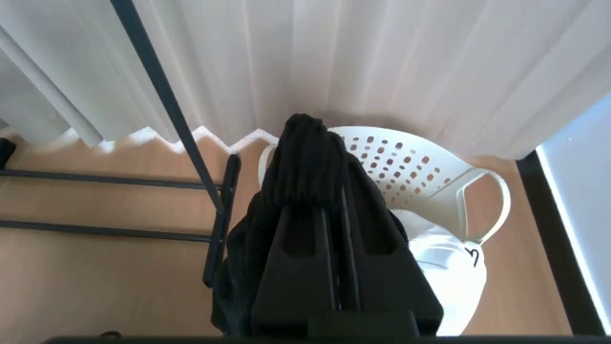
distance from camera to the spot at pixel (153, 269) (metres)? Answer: 0.849 metres
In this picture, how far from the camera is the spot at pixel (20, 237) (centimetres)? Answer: 87.6 centimetres
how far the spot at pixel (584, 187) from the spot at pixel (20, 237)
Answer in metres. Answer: 1.568 metres
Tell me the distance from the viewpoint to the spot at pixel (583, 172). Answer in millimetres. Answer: 833 millimetres
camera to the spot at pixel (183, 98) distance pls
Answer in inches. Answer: 36.6 inches
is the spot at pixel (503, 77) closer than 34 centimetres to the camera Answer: nope
